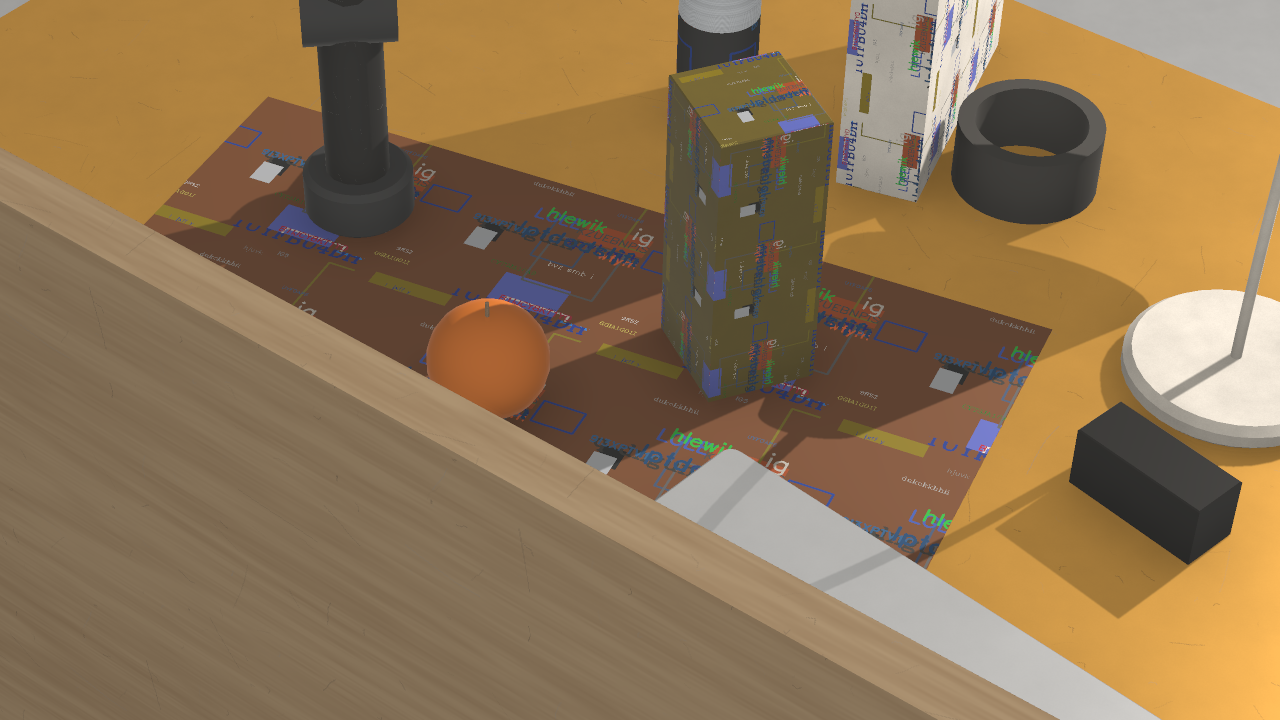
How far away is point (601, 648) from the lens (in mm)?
785

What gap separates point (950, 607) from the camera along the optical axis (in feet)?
4.86

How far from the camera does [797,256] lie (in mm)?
1572

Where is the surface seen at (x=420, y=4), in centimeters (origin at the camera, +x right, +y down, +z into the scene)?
(-16.0, -26.0, 194.2)

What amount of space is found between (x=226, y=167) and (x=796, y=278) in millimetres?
433

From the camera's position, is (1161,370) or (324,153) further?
(324,153)

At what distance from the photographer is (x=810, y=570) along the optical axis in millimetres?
1501

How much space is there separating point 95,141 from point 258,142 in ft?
0.36

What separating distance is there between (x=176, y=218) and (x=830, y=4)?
517 mm

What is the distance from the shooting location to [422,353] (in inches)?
65.03

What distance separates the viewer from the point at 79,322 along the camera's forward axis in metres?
0.87

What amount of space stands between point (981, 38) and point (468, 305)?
1.538 feet

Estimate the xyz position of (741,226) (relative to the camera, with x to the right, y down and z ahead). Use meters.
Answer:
(0.059, -0.077, 1.539)

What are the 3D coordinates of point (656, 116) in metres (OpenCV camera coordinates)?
(0.011, -0.169, 1.844)

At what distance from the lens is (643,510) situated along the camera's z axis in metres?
0.76

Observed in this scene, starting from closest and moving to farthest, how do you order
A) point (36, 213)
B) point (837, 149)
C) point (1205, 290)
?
point (36, 213) < point (1205, 290) < point (837, 149)

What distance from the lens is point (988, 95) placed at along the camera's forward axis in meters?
1.79

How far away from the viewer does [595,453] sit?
5.207ft

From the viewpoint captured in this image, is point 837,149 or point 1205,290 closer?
point 1205,290

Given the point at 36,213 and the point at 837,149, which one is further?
the point at 837,149

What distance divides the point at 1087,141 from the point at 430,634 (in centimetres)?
100.6

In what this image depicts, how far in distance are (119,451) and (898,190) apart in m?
0.95

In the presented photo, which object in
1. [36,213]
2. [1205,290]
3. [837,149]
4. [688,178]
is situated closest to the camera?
[36,213]
